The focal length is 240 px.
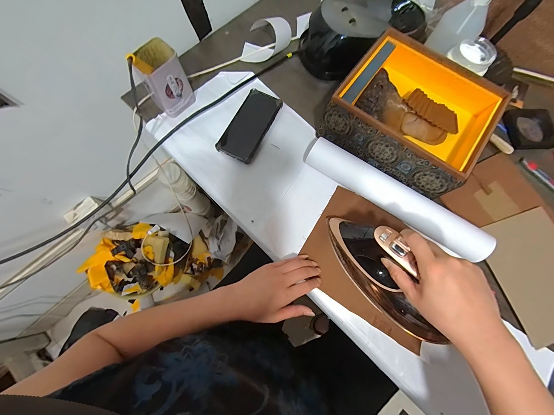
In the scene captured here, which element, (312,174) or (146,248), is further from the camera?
(146,248)

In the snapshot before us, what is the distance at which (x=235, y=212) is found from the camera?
18.58 inches

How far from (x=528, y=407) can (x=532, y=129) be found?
569mm

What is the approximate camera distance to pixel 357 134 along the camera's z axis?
42.3cm

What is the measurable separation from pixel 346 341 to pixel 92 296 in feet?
3.807

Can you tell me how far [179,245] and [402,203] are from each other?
3.311ft

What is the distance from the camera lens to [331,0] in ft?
1.598

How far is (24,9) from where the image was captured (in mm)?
340

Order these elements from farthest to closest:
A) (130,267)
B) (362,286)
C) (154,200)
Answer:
(154,200) > (130,267) > (362,286)

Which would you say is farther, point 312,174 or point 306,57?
point 306,57

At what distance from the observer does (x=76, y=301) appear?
1061mm

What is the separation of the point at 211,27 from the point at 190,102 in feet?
0.728

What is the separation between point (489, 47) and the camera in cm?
43.8

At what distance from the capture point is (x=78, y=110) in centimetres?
54.0

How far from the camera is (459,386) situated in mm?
373

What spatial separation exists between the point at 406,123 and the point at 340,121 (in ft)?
0.419

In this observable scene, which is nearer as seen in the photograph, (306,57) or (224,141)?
(224,141)

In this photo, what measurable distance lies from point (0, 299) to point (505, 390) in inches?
46.08

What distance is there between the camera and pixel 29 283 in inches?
29.78

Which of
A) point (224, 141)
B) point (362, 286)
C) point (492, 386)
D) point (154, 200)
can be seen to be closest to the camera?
point (492, 386)

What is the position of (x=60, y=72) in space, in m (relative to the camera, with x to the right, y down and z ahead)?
(-0.418, -0.261, 0.460)

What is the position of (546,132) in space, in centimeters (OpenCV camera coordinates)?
(57.8, -16.0, 51.1)

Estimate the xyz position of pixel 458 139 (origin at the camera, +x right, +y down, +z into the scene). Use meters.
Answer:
(0.341, -0.127, 0.447)
